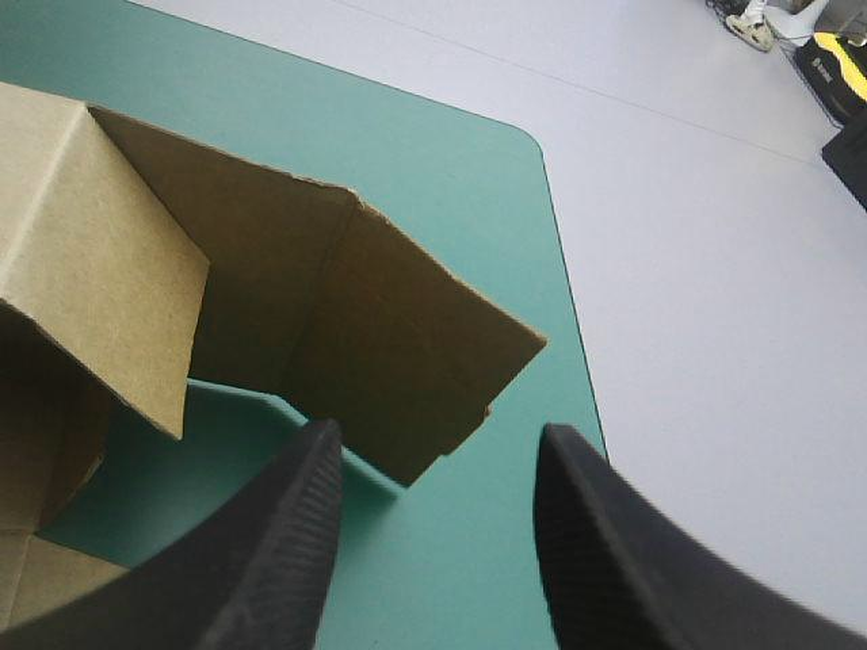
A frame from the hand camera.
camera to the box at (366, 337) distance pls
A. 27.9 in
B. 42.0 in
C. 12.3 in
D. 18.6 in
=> C
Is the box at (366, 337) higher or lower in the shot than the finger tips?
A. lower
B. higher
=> B
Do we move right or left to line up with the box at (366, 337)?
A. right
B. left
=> B
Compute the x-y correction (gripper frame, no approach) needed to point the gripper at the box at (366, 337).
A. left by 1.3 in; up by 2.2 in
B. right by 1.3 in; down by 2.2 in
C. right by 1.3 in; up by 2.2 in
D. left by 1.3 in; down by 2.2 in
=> D
